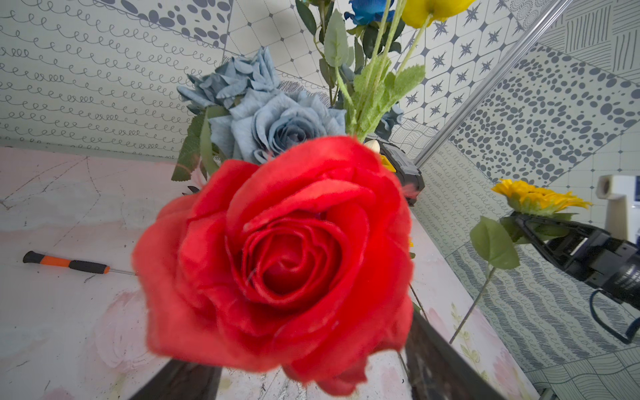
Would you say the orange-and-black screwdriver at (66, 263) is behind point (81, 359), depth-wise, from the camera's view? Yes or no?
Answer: Yes.
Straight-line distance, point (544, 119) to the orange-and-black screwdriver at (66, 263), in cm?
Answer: Best guess: 111.1 cm.
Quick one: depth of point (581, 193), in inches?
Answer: It's roughly 22.7 in from the lens.
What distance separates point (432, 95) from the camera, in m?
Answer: Roughly 0.728 m.
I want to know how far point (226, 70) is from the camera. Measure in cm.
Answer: The depth is 16.2 cm.
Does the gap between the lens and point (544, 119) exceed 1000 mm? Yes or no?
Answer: No.
